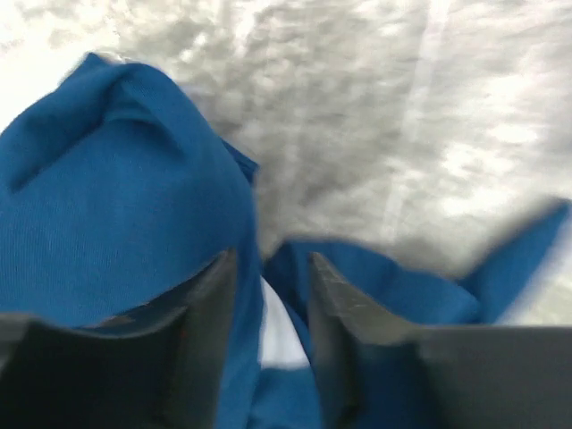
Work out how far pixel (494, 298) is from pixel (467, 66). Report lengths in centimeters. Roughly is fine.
Roughly 15 cm in a straight line.

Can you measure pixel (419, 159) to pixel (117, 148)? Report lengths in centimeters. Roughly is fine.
Roughly 18 cm.

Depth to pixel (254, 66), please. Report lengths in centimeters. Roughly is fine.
Pixel (254, 66) sits about 19 cm away.

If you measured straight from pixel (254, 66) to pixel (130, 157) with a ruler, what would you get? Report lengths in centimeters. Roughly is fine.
I get 9 cm.

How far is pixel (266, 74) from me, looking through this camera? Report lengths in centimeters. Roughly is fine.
The camera is 19 cm from pixel (266, 74).

